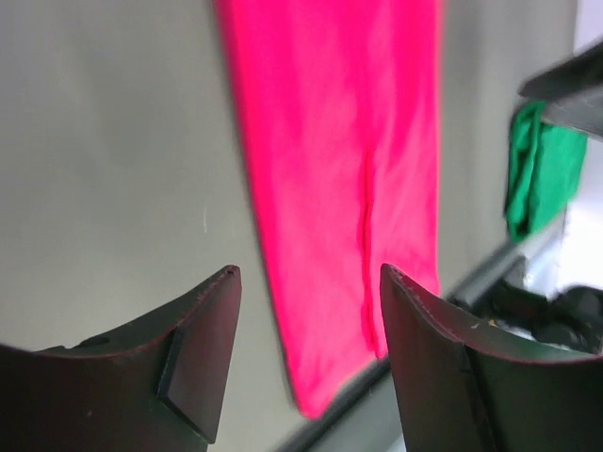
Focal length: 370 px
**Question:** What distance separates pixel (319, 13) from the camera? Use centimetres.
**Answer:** Approximately 25 centimetres.

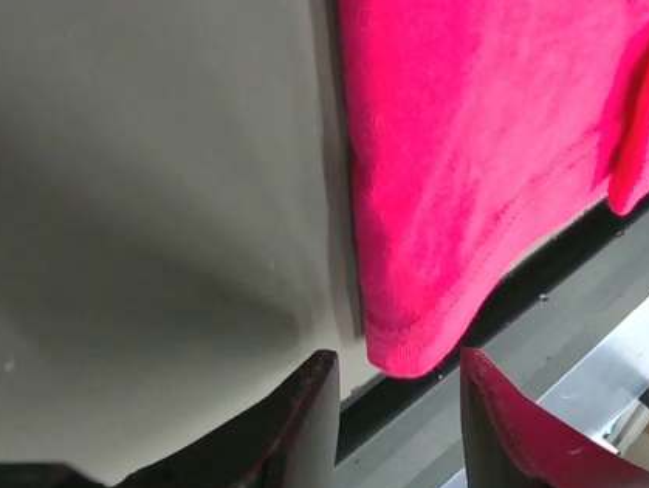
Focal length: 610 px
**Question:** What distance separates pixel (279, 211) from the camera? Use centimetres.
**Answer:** Approximately 12 centimetres.

